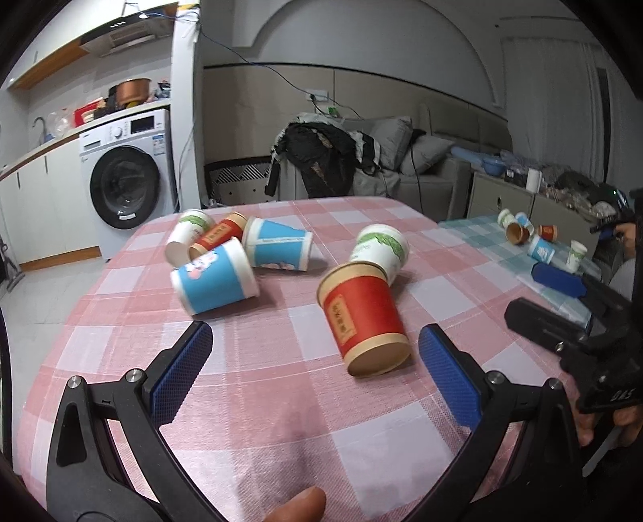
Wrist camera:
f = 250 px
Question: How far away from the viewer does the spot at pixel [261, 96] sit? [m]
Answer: 1.64 m

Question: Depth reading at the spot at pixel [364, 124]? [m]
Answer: 1.70 m

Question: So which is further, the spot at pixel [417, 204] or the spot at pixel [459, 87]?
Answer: The spot at pixel [459, 87]

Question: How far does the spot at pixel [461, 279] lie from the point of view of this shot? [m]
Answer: 0.32 m

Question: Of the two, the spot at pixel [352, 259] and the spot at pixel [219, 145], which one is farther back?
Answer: The spot at pixel [219, 145]

